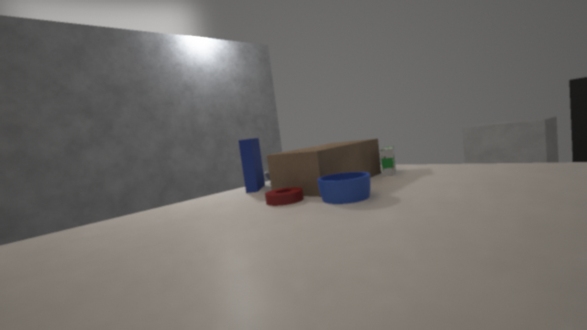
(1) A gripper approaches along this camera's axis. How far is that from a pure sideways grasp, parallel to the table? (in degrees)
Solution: 5
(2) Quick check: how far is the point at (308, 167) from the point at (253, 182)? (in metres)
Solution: 0.183
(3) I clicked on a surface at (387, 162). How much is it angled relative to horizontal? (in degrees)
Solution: 89
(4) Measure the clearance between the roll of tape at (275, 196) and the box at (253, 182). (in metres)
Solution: 0.117
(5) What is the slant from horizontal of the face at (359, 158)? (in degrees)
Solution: 90
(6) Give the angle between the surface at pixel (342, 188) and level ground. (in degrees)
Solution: 86
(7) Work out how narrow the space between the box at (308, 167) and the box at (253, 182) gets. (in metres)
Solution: 0.066
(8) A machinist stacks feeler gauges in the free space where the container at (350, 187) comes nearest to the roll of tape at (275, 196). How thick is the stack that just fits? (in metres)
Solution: 0.035
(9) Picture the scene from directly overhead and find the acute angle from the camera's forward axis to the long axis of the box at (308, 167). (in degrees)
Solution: 42
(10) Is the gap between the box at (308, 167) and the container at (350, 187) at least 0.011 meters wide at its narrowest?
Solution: No
